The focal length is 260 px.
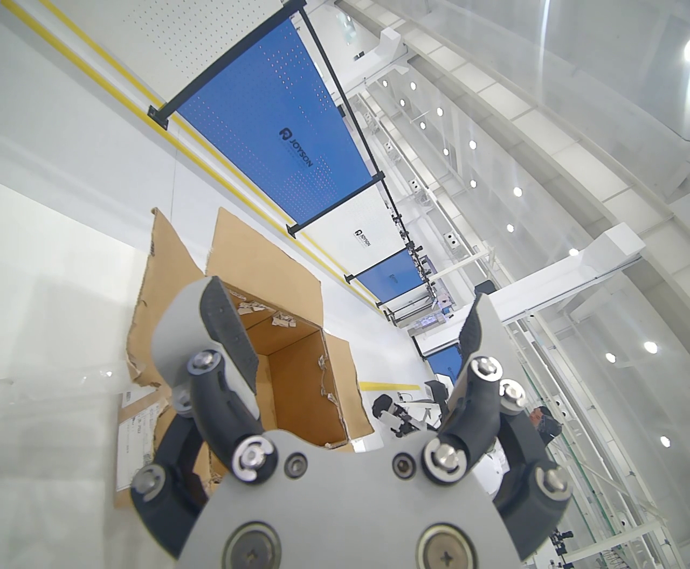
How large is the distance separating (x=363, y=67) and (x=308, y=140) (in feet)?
32.54

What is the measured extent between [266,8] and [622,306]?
30.166 ft

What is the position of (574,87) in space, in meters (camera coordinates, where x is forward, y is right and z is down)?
(5.995, 5.729, -5.098)

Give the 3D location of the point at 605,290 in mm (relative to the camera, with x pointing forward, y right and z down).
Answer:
(6499, 6793, 158)

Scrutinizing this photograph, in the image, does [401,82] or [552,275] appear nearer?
[552,275]

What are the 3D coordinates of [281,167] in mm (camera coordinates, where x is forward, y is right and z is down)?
(2198, -608, -1009)

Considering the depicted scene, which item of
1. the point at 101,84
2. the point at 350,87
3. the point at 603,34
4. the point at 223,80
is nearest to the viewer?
the point at 101,84

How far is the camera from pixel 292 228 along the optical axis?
2783 mm

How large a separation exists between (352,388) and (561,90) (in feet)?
31.89

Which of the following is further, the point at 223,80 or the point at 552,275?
the point at 552,275

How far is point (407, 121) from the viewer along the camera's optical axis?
9875 millimetres

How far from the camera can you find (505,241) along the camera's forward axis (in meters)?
8.34

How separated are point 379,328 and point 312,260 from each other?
2060mm

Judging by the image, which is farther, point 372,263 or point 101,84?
point 372,263

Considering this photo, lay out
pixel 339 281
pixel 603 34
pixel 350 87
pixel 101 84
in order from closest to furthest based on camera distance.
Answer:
pixel 101 84, pixel 339 281, pixel 603 34, pixel 350 87

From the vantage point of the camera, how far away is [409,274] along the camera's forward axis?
4444mm

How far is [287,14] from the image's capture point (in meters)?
1.40

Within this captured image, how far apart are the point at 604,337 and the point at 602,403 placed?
1861 millimetres

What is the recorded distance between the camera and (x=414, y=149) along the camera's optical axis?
31.849 ft

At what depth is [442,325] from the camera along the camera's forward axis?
22.881 ft

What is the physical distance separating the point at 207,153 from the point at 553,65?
9155 mm

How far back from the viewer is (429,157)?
31.326ft

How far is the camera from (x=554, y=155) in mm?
6390
